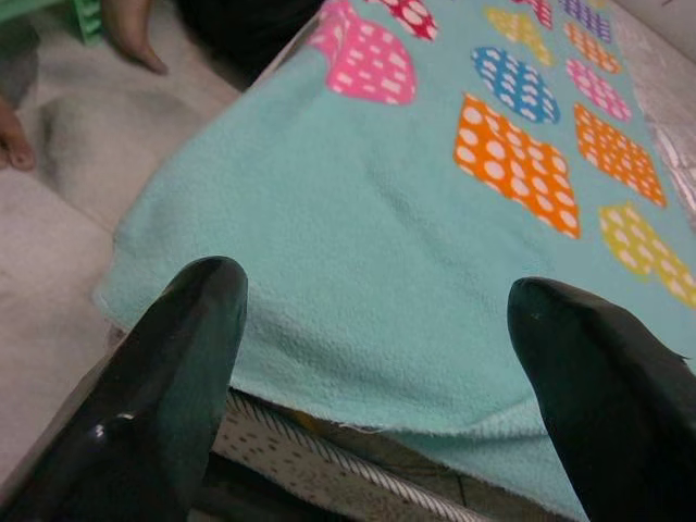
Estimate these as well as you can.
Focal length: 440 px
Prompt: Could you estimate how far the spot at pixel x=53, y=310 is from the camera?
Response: 0.592m

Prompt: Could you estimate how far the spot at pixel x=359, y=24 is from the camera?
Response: 0.412m

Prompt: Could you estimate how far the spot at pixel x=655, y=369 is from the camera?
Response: 0.062m

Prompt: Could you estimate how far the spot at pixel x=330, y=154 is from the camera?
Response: 0.290m

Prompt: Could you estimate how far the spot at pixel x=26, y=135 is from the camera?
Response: 0.707m

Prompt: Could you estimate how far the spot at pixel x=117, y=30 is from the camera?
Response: 0.803m

